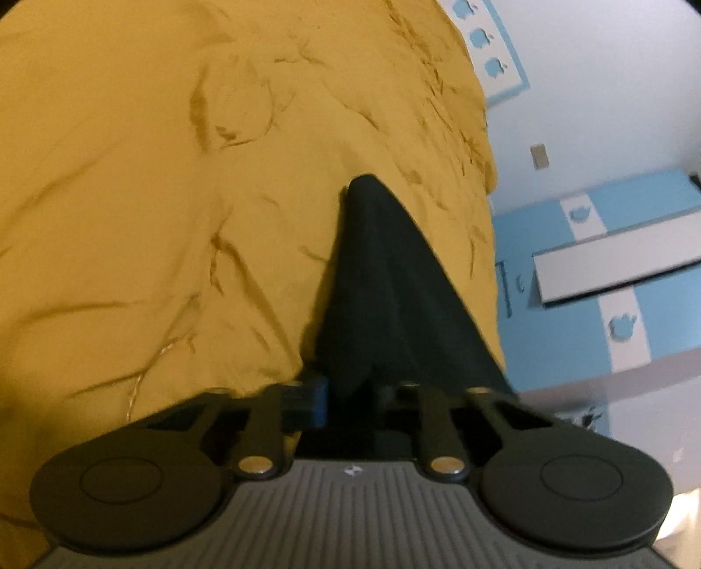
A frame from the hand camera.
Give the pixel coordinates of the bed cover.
(131, 174)
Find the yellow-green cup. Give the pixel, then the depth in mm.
No yellow-green cup in view.
